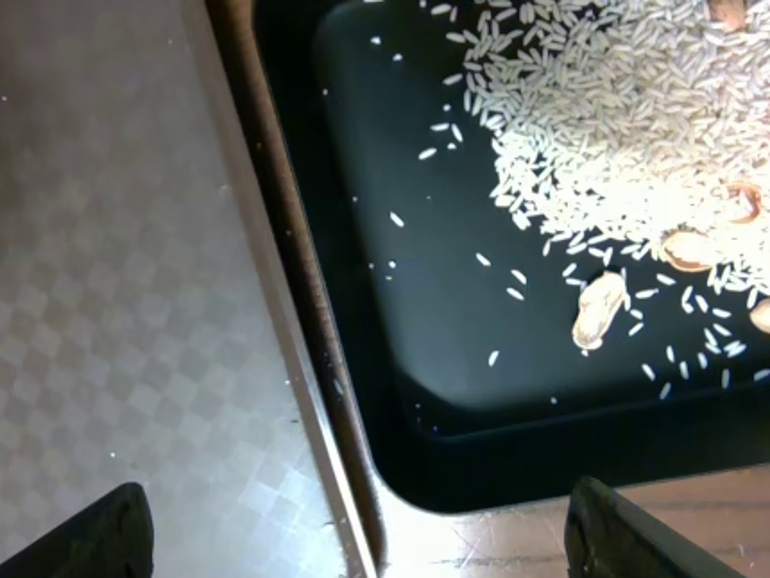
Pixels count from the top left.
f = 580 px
the black tray at (482, 446) lateral position vs fingertips = right by 5.1 cm
remaining stroke from fingertips to the black tray at (482, 446) = 10.9 cm
